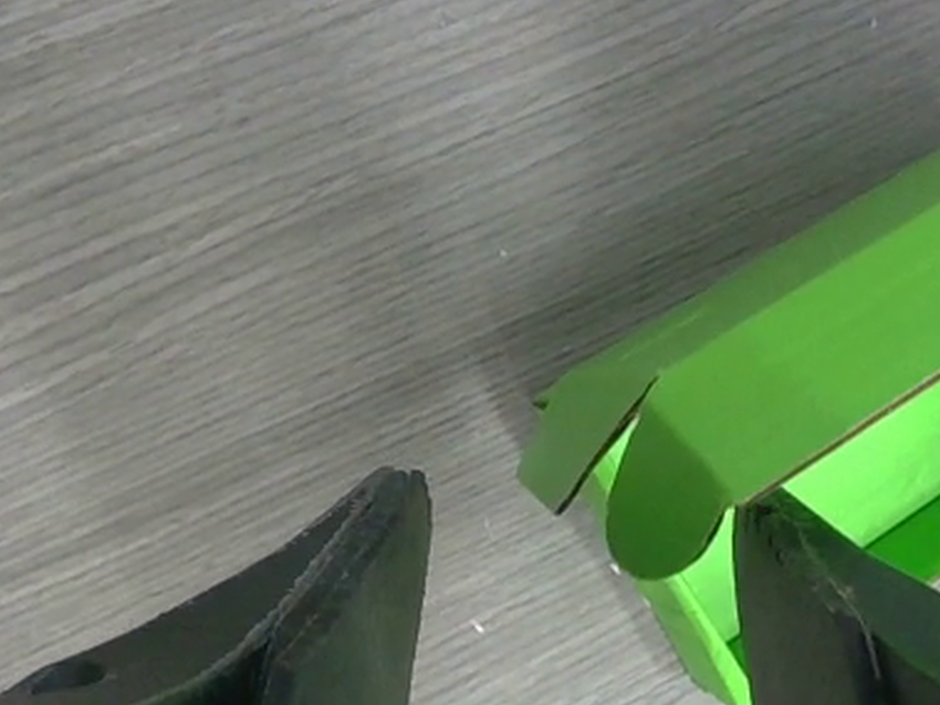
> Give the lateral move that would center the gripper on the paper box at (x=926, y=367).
Right 4.0 cm.
